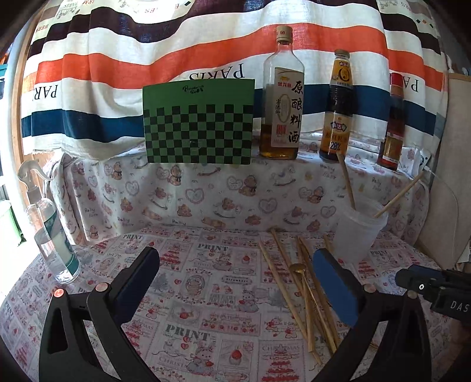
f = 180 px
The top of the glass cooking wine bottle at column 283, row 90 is 357 millimetres above the table.
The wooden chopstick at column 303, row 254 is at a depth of 296 millimetres.
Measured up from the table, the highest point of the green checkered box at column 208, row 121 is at 268 millimetres.
